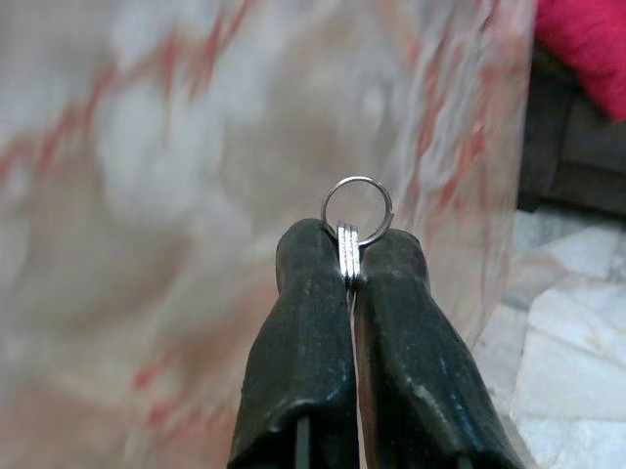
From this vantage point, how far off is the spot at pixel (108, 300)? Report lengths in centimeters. 16.5 centimeters
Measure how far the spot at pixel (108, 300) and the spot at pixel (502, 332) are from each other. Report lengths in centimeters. 96.1 centimeters
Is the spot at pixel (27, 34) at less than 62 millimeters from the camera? no
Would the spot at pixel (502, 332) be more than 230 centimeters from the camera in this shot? no
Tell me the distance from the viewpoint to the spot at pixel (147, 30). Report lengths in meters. 0.149 meters
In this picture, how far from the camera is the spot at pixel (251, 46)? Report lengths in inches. 7.3 inches
